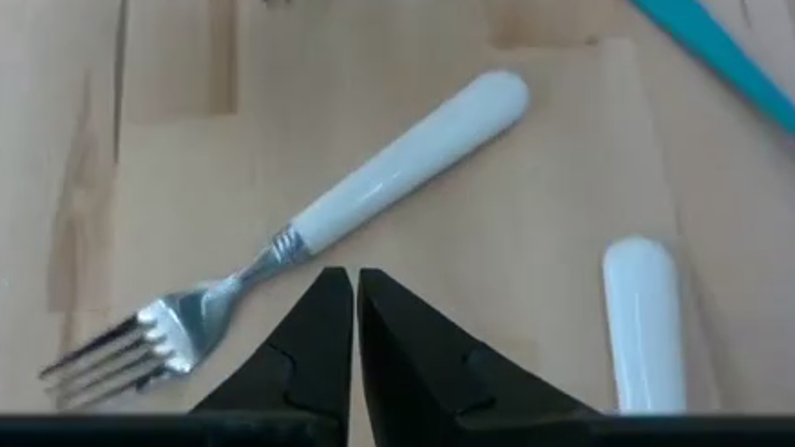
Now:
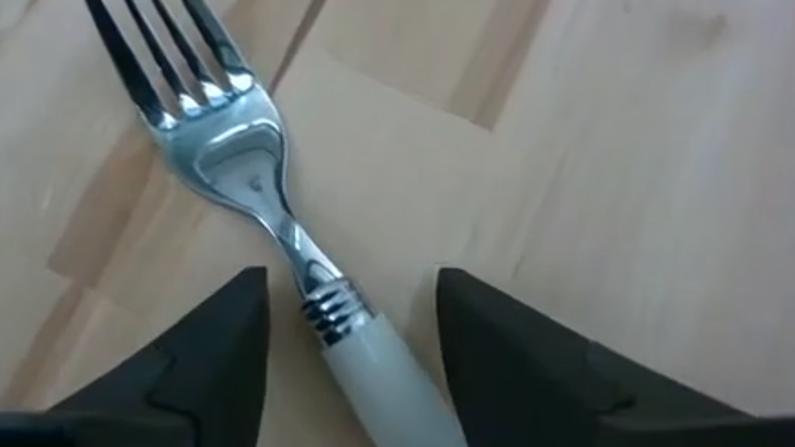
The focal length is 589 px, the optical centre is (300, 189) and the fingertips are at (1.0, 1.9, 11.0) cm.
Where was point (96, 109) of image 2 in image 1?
[32, 235]
